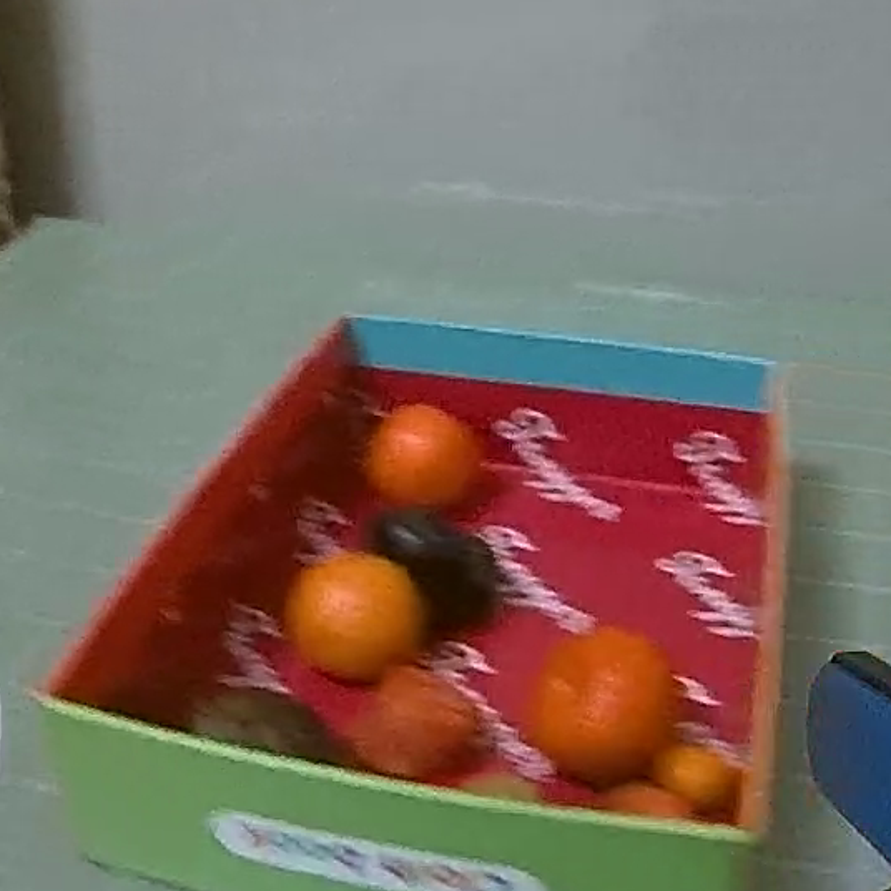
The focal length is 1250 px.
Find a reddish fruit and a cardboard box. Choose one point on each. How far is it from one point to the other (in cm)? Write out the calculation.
Reddish fruit: pixel (421, 456), depth ≈ 43.1 cm
Cardboard box: pixel (634, 492), depth ≈ 45.6 cm
Difference in the image plane ≈ 8.1 cm
Depth difference = 45.6 - 43.1 = 2.5 cm
Distance = sqrt(difference in the image plane^2 + depth difference^2) = sqrt(8.1^2 + 2.5^2) = 8.5 cm
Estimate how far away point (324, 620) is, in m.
0.352
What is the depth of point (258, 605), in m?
0.396
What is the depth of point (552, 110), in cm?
68.7
